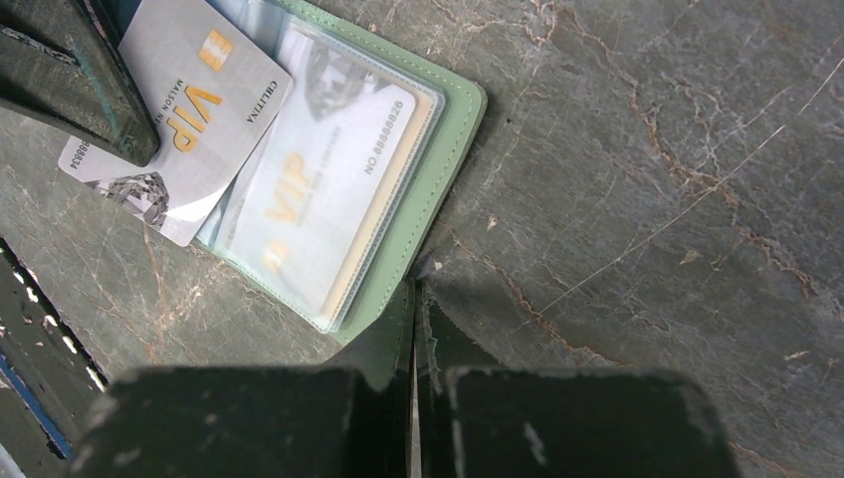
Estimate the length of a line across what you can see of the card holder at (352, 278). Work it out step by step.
Real size ≈ 9.9 cm
Edge pixels: (242, 272), (361, 29)
Size in pixels = √((361 − 242)² + (272 − 29)²) = 271 px
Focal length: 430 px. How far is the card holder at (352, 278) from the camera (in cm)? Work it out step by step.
Depth = focal length × real size ÷ size in pixels = 430 × 9.9 ÷ 271 = 15.7 cm
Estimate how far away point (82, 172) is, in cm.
16.4
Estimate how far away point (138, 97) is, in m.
0.149
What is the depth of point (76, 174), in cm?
16.4
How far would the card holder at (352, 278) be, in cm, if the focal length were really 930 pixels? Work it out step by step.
Depth = focal length × real size ÷ size in pixels = 930 × 9.9 ÷ 271 = 34.0 cm
